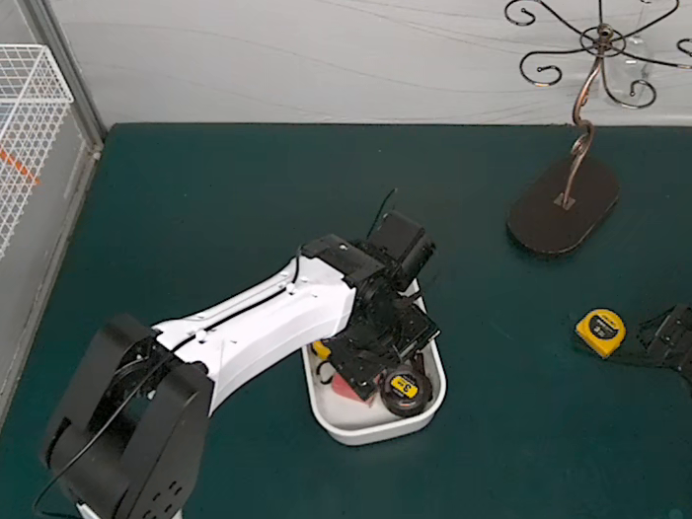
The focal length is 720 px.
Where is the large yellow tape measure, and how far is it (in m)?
(600, 329), 0.969 m
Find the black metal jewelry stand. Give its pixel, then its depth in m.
(564, 210), 1.110 m
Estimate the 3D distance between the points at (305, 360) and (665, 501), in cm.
45.5
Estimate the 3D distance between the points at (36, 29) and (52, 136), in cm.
37.5
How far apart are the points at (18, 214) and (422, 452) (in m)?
0.529
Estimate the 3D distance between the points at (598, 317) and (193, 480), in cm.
62.3
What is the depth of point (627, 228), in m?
1.113
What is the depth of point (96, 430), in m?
0.485
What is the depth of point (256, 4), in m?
1.067
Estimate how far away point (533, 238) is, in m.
1.082
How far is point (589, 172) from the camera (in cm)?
105.8
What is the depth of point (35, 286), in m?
1.080
